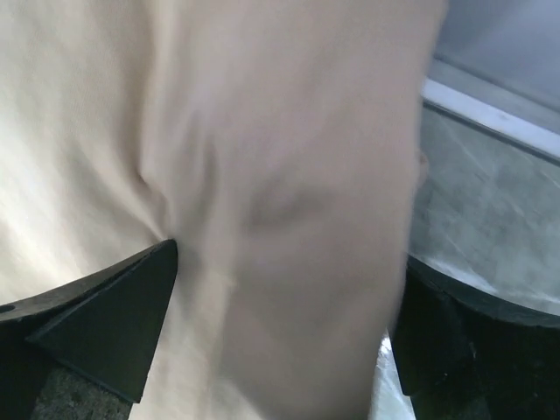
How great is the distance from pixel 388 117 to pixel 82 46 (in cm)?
13.2

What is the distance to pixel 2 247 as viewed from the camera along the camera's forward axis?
0.546 feet

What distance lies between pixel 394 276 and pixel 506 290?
7.1 cm

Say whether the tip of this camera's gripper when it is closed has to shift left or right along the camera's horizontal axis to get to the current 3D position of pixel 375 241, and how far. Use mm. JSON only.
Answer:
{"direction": "right", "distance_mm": 35}

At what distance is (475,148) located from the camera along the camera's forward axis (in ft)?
0.466

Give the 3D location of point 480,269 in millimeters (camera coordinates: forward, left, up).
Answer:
(149, -85, -27)

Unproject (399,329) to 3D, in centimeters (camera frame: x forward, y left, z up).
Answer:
(11.8, -3.9, -4.2)

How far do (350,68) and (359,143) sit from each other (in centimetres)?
2.6

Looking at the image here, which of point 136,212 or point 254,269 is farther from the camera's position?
point 136,212

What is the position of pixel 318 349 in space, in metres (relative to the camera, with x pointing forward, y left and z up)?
(0.122, -0.011, -0.050)

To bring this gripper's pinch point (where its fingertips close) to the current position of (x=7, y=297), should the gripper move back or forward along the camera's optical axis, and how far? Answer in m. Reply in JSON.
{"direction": "forward", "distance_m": 0.022}

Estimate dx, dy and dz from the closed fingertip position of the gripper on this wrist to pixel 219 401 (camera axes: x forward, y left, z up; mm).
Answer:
(0, 24, -66)

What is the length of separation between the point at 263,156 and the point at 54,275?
4.75 inches

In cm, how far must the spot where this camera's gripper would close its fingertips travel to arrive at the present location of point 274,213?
2.6

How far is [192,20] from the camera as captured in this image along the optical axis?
13.4 cm

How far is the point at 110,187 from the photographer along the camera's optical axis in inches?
5.99

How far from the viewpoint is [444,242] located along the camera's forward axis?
0.148m

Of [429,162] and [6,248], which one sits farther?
[6,248]

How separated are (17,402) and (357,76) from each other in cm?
12.3

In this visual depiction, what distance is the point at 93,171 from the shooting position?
0.152m

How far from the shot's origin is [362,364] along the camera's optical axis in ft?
0.378

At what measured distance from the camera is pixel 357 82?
116 millimetres

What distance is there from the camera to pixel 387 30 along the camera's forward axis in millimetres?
111

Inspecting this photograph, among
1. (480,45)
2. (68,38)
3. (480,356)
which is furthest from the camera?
(68,38)

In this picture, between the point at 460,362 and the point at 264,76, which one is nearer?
the point at 460,362

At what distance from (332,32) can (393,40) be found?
0.068ft

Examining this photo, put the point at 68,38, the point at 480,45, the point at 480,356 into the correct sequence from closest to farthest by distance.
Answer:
1. the point at 480,356
2. the point at 480,45
3. the point at 68,38
